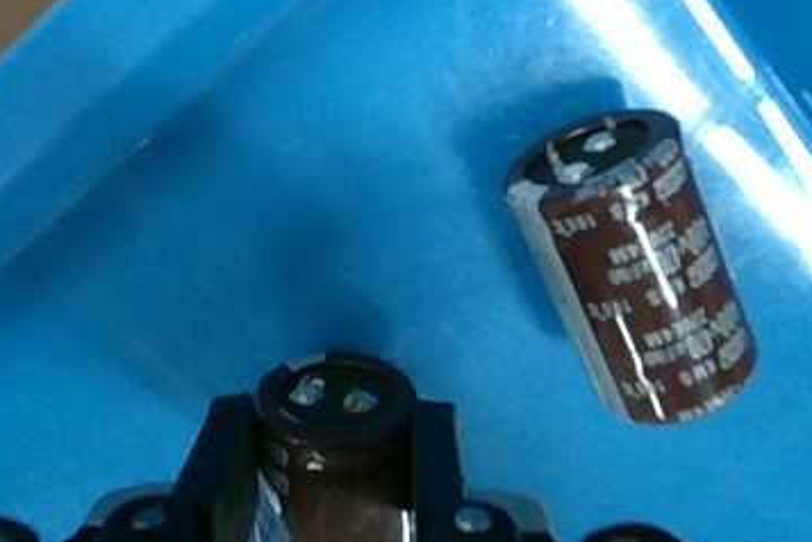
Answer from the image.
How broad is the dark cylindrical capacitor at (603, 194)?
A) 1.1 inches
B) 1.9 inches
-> A
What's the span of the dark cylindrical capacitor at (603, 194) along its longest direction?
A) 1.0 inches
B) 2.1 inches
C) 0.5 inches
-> B
